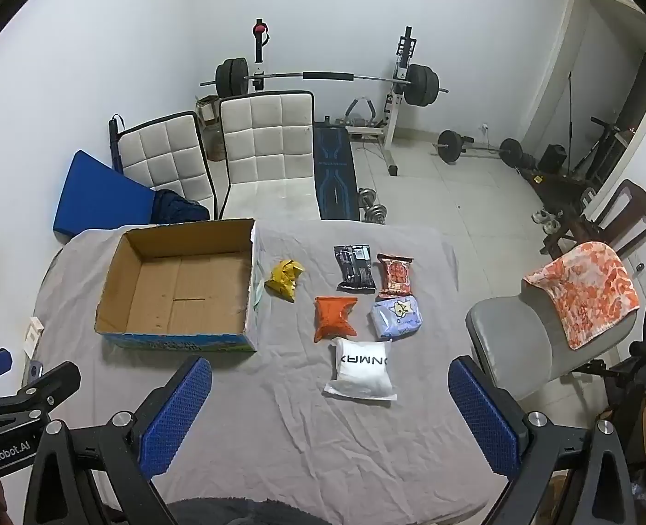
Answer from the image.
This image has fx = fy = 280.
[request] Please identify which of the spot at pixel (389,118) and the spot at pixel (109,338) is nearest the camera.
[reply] The closer one is the spot at pixel (109,338).
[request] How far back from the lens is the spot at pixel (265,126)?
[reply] 41 inches.
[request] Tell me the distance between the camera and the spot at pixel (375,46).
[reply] The camera is 62 inches from the spot at pixel (375,46).
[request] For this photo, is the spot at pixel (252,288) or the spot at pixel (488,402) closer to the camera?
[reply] The spot at pixel (488,402) is closest.
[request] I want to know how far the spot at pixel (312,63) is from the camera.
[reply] Roughly 66 inches.
